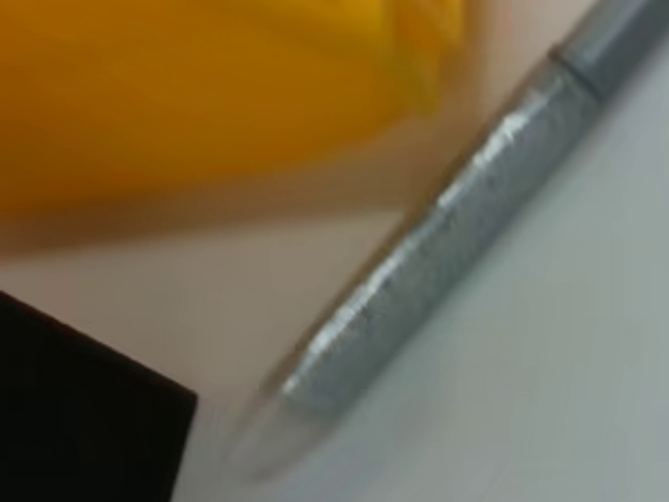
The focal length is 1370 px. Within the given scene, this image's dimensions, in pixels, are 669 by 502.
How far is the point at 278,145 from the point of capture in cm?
28.1

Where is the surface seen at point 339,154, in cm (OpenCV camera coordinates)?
(0.1, -2.0, 28.8)

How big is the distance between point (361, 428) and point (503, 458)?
0.099 ft

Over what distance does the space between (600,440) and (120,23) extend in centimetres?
10.9

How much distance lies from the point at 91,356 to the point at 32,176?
65 mm

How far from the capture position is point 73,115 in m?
0.271

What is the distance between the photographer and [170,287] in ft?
0.976

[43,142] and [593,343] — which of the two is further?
[43,142]

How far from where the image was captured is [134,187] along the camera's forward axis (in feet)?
1.007

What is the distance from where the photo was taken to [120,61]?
9.68 inches

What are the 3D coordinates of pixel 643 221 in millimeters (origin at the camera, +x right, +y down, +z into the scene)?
(56, -5, 251)

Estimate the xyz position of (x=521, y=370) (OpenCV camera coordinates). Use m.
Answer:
(0.034, 0.022, 0.251)

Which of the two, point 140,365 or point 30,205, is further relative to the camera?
point 30,205

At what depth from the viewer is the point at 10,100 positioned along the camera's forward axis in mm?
265

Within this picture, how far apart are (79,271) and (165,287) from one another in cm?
2.5

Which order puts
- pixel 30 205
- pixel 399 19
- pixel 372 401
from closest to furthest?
pixel 399 19 < pixel 372 401 < pixel 30 205

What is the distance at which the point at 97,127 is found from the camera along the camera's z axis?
0.275 m

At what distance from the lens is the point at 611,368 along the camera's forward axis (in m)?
0.243

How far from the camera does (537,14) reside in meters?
0.279

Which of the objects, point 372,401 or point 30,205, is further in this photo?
point 30,205

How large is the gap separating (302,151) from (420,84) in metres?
0.046

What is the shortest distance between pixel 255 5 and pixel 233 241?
0.086 metres

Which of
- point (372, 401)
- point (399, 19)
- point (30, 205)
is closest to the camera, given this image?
point (399, 19)
